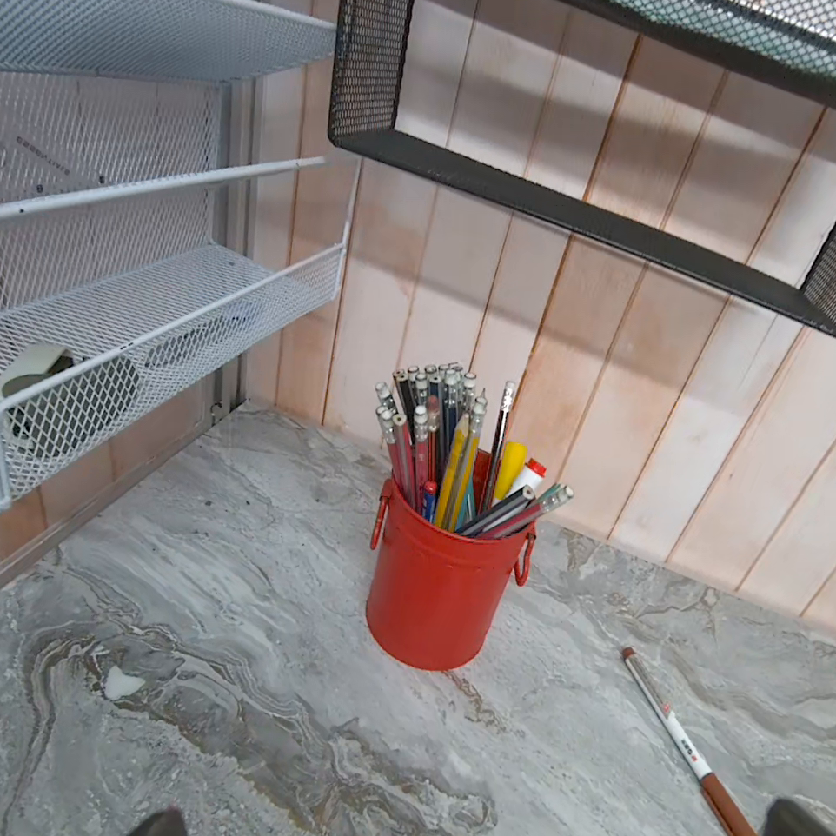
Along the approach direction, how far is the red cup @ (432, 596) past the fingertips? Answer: 0.233m
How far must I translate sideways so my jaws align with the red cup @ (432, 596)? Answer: 0.024m to the left
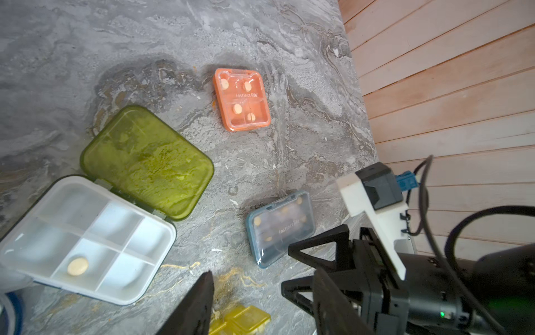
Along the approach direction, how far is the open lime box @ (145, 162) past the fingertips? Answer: 0.100m
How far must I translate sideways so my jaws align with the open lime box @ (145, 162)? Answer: 0.111m to the left
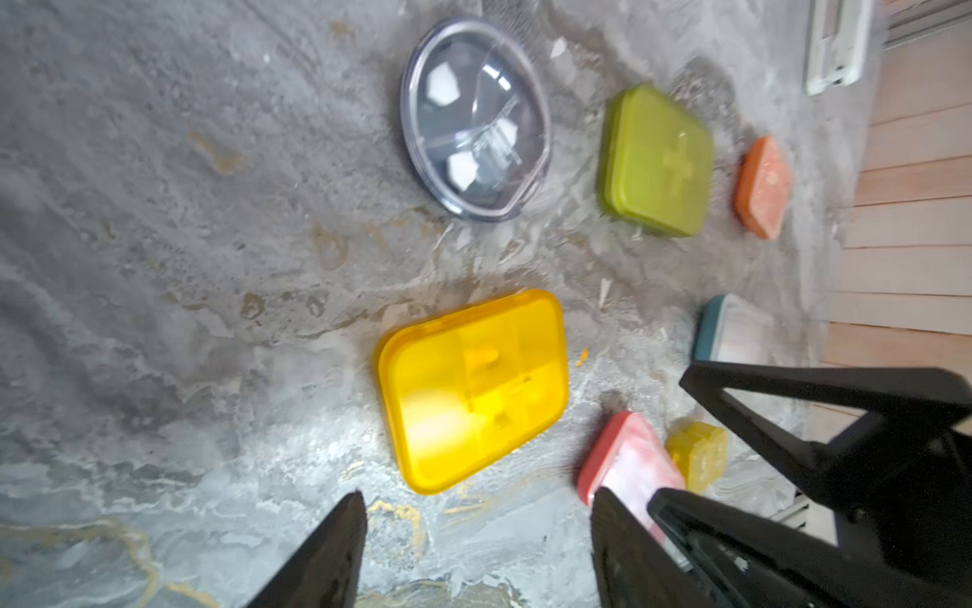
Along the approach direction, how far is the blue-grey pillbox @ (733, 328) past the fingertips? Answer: 0.186m
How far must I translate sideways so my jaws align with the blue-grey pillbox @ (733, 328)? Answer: 0.215m to the right
